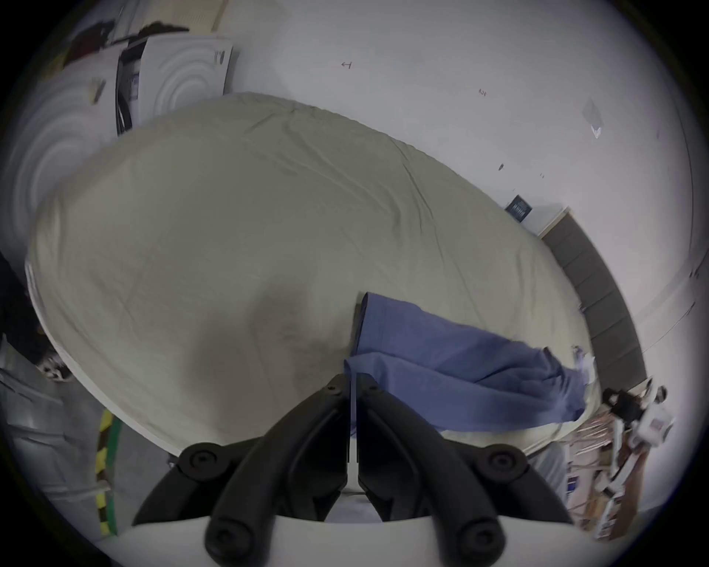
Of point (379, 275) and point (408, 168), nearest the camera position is point (379, 275).
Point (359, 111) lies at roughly 32.6 inches from the camera.
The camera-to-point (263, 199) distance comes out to 10.1 inches.
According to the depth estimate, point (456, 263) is 15.3 inches from the camera.
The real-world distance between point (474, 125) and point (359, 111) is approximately 23.6 inches.
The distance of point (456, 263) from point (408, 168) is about 15.6 inches.
